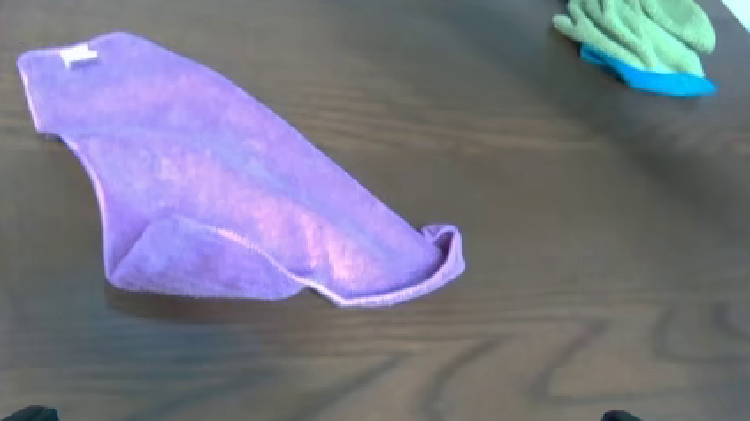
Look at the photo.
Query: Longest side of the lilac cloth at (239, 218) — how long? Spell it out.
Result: Two hundred eighty-two millimetres.
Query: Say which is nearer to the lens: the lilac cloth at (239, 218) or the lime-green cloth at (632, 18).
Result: The lilac cloth.
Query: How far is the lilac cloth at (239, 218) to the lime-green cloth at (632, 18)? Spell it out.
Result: Five hundred eighty millimetres.
